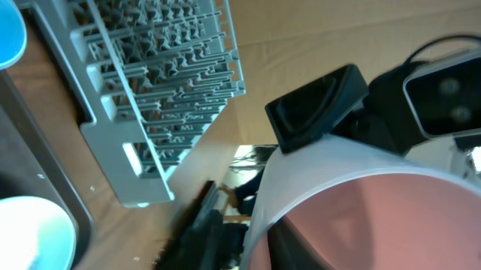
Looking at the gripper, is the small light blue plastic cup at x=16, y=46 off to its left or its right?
Left.
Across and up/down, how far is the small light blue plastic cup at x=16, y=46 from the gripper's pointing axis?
Left: 0.190 meters, up: 0.050 meters.
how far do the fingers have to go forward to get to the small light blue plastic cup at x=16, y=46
0.145 meters.
